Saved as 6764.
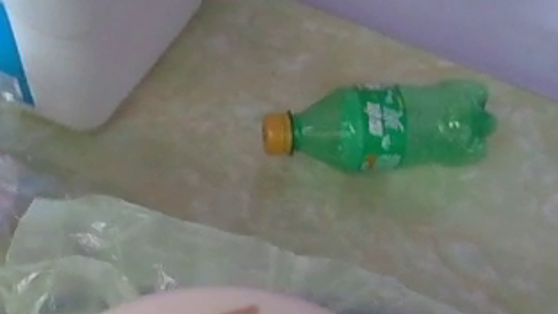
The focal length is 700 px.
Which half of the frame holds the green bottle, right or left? right
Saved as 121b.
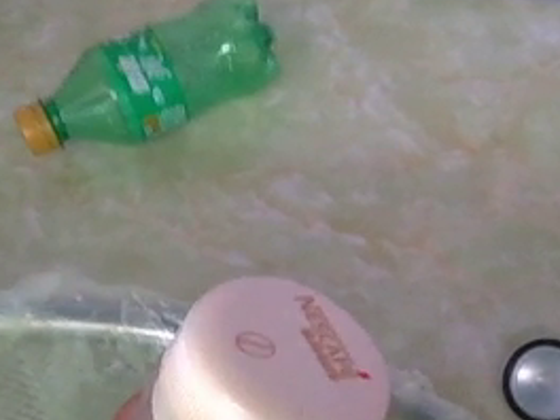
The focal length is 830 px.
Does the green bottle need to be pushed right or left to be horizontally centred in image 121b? right
